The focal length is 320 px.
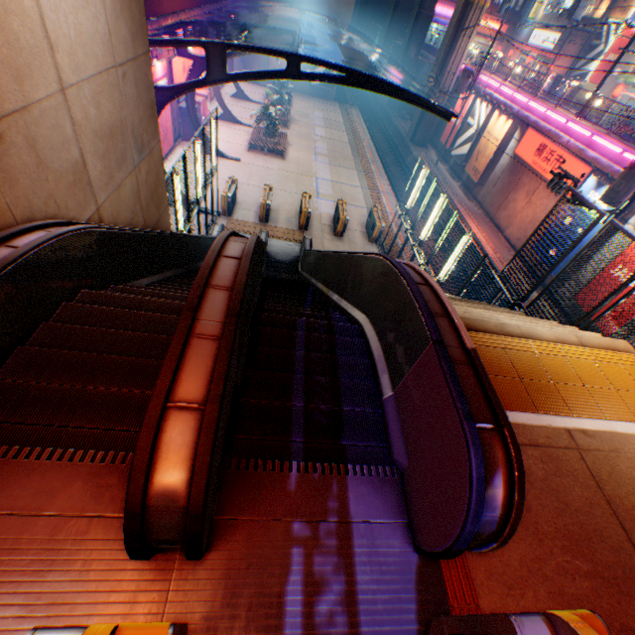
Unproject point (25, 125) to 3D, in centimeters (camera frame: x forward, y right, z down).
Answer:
(325, -299, -196)

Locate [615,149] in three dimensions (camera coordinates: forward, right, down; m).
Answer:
(15.27, 14.34, -8.09)

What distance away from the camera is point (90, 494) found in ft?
7.30

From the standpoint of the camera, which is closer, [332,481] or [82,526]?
[82,526]

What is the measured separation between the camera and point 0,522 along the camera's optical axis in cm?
203

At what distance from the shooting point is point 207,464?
1.71 metres

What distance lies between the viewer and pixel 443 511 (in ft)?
7.16

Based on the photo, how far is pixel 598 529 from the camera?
2.89 metres

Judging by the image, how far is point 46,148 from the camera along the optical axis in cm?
357

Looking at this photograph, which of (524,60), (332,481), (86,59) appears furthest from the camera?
(524,60)

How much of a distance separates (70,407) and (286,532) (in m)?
2.00

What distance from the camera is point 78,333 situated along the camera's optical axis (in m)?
3.14

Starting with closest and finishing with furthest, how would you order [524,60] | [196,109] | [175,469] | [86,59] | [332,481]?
[175,469], [332,481], [86,59], [196,109], [524,60]

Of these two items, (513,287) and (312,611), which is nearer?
(312,611)

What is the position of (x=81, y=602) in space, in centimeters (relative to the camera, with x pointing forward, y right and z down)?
(188, -139, 169)

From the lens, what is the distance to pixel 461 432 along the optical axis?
210 centimetres

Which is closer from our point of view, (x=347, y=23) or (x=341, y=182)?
(x=341, y=182)

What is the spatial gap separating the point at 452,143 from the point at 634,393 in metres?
32.1

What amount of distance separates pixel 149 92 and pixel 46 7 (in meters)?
2.87

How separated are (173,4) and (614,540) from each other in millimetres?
25970

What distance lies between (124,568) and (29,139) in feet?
13.5

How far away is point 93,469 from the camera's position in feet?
7.64

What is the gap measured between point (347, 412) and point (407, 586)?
1.36m
